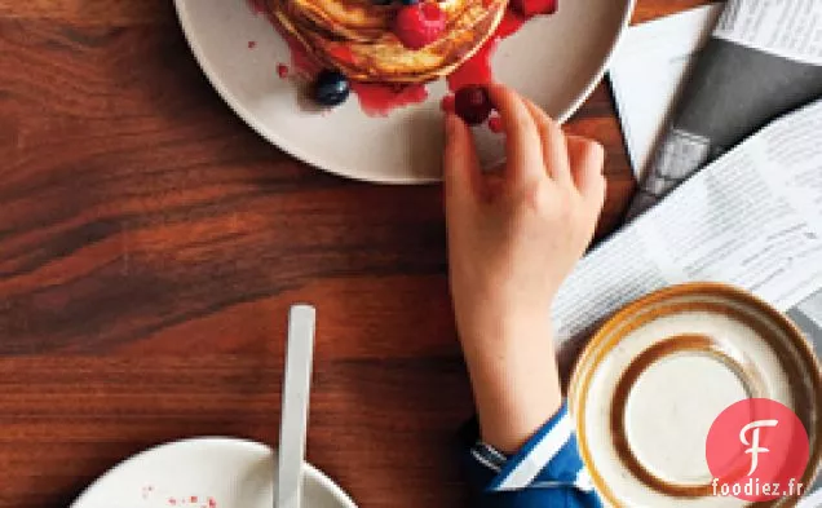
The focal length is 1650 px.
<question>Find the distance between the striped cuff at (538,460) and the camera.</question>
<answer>It's roughly 103.7 cm from the lens.</answer>
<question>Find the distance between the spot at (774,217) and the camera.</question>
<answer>It's roughly 108.5 cm from the lens.</answer>
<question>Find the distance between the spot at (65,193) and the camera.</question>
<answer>It's roughly 104.7 cm from the lens.</answer>
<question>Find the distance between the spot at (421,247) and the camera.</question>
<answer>It's roughly 106.3 cm from the lens.</answer>
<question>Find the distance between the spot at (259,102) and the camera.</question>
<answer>It's roughly 104.1 cm from the lens.</answer>
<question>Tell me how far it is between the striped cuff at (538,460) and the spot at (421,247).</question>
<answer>Looks like 15.5 cm.</answer>
